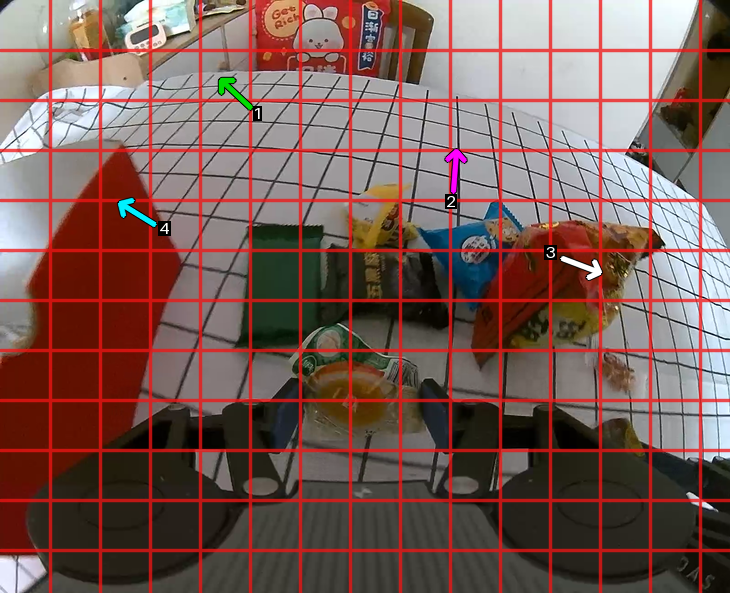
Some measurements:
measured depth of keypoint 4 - 13.9 centimeters
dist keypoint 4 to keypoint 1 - 34.7 centimeters
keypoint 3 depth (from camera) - 13.4 centimeters
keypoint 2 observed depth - 30.0 centimeters
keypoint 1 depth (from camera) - 36.5 centimeters
